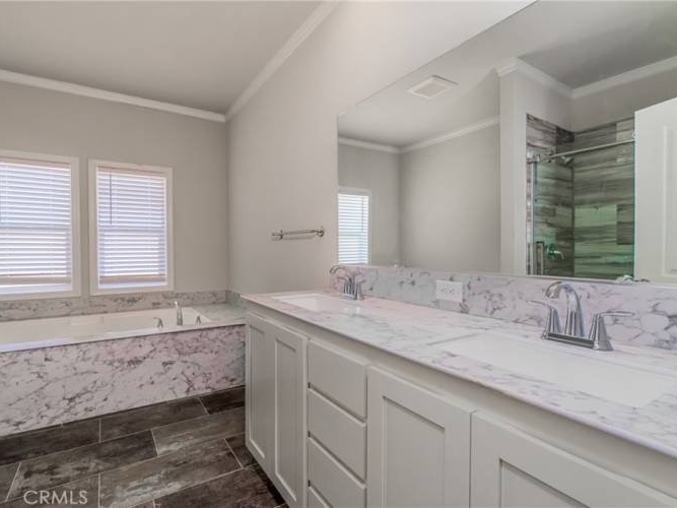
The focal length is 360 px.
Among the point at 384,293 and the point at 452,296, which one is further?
the point at 384,293

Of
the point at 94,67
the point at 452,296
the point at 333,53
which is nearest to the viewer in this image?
the point at 452,296

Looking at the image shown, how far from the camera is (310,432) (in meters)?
1.41

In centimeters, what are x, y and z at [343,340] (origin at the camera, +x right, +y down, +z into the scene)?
(2, 31, 126)

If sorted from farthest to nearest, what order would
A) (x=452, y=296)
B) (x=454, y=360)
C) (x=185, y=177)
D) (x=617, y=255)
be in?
(x=185, y=177), (x=452, y=296), (x=617, y=255), (x=454, y=360)

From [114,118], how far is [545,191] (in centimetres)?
401

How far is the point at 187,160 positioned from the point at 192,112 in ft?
1.78

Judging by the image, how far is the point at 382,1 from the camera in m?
1.91

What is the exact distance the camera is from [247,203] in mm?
3687

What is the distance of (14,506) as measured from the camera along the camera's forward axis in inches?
63.8

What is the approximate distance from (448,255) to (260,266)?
2157 millimetres

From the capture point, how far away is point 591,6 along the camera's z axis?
1.17m

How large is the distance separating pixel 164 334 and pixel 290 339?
1720mm

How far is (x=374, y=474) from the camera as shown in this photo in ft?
3.53

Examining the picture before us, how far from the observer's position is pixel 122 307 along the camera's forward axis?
3.65 meters

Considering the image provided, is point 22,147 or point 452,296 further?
point 22,147

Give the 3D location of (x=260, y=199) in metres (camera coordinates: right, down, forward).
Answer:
(-0.75, -0.52, 3.39)

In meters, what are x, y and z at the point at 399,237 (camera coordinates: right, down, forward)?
(0.32, -0.09, 1.91)

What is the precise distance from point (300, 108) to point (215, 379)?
7.57 ft

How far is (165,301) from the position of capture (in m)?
3.87

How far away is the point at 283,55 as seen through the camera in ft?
9.46

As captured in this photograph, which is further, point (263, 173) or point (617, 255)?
point (263, 173)

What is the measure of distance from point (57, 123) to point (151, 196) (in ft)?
3.38
